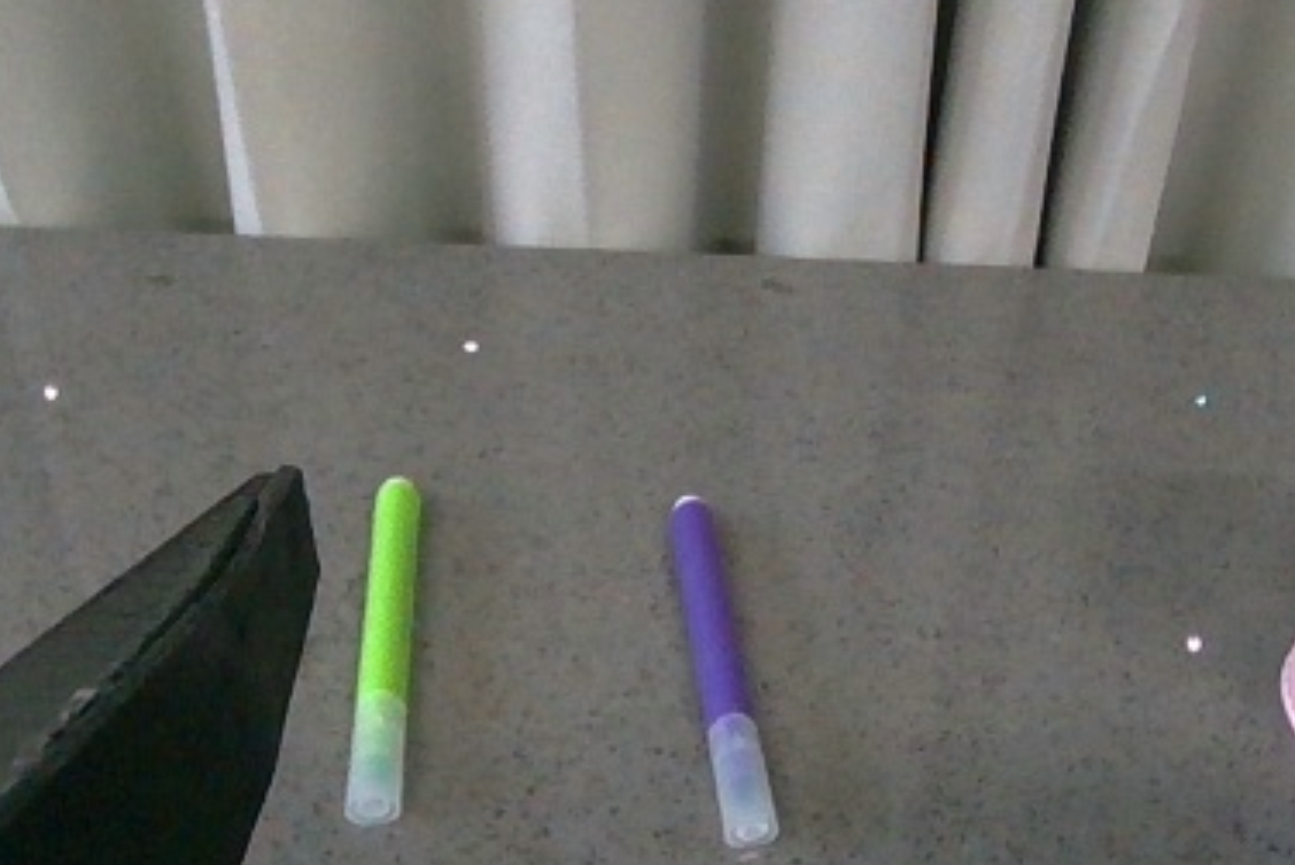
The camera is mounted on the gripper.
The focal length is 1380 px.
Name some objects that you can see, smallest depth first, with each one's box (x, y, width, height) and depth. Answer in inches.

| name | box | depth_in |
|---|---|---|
| purple marker | [668, 496, 110, 352] | 15.3 |
| green marker | [344, 479, 76, 348] | 15.4 |

